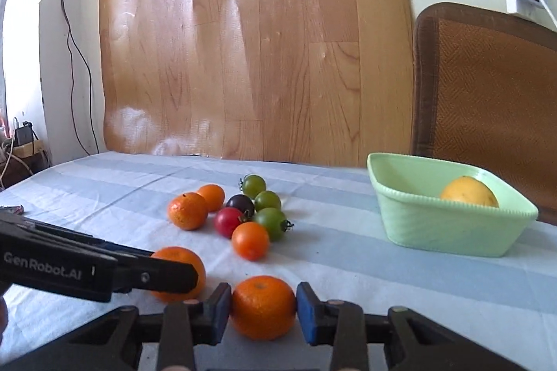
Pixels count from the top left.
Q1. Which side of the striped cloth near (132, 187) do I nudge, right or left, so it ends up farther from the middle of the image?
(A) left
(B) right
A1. B

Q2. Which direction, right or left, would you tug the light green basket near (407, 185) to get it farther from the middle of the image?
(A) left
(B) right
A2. B

